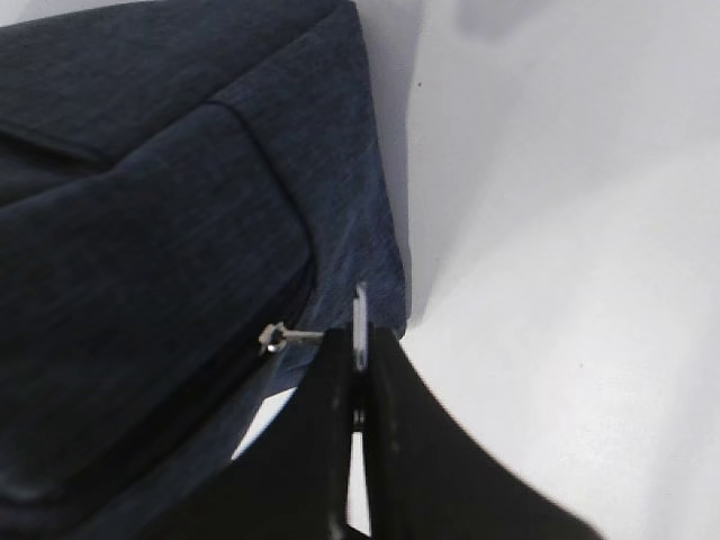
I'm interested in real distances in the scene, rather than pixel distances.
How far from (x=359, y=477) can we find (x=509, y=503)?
249 millimetres

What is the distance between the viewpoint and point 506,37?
0.191 metres

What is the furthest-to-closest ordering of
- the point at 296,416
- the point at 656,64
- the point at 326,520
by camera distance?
the point at 656,64
the point at 296,416
the point at 326,520

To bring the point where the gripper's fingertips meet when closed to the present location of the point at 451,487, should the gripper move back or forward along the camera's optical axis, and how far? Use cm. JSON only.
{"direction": "back", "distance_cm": 5.6}

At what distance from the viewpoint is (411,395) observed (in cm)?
8.9

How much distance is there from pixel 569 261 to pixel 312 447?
0.156 meters

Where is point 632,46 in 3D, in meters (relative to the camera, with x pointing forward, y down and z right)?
(0.175, -0.064, 0.085)

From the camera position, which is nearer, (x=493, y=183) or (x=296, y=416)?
(x=296, y=416)

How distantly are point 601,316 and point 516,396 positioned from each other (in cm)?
5.2

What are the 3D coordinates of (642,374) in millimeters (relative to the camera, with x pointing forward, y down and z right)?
(206, 46, 103)

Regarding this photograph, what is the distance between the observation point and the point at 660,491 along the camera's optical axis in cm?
21.7

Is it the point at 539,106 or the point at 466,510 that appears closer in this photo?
the point at 466,510

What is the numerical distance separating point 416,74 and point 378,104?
2.0cm

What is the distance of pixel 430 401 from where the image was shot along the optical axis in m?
0.088

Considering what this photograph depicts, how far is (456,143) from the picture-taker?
211 mm

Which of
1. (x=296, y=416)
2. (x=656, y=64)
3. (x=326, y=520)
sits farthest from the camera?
(x=656, y=64)

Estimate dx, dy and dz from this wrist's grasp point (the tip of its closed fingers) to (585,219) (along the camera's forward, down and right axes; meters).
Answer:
(0.077, -0.036, 0.081)

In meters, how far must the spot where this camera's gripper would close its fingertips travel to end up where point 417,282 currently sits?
0.120

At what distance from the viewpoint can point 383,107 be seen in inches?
8.70

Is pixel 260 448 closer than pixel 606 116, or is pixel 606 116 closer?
pixel 260 448

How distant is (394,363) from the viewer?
0.099m

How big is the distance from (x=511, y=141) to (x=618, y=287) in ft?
0.214

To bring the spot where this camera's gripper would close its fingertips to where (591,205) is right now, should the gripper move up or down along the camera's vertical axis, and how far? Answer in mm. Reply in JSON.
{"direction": "up", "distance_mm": 41}

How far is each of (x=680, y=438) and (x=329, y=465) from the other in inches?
7.38

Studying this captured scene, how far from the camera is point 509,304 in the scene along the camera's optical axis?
0.221 m

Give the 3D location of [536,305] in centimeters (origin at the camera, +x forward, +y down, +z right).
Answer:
(21.6, 2.2, 6.8)

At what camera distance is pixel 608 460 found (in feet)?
0.732
